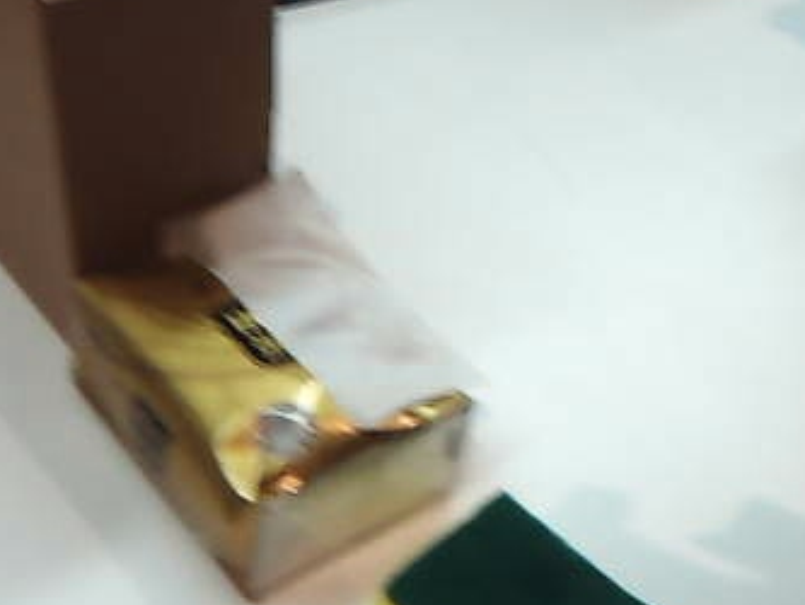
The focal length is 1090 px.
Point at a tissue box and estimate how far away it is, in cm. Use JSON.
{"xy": [240, 436], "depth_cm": 38.7}
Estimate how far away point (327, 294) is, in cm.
44.5
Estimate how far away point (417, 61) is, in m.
0.727
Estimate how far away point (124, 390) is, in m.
0.420
